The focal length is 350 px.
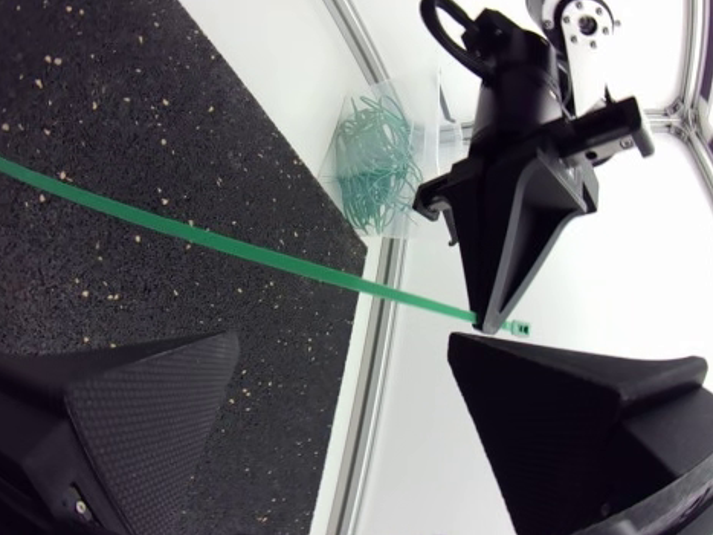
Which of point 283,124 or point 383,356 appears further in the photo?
point 383,356

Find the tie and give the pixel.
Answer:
[179,230]

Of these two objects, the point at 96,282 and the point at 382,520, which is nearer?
the point at 96,282

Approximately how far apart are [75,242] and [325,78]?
465 millimetres

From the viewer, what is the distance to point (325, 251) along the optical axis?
46.6cm

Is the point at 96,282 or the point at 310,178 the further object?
the point at 310,178

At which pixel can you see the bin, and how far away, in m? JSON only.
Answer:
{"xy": [377, 145], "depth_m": 0.448}

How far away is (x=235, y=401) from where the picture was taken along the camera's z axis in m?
0.30

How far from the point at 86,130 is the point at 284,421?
35.0cm

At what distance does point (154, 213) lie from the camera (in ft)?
0.77

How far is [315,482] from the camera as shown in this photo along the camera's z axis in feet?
1.34

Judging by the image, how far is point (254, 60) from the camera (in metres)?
0.35

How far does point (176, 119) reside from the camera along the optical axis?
24.6cm

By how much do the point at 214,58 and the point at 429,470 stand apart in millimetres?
631

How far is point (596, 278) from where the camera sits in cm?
50.8

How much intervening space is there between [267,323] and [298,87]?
319mm

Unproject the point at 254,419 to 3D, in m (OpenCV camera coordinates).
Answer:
(-0.104, 0.158, 0.323)

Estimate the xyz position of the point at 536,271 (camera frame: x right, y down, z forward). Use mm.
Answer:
(88, 3, 154)

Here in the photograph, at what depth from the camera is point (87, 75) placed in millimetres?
164
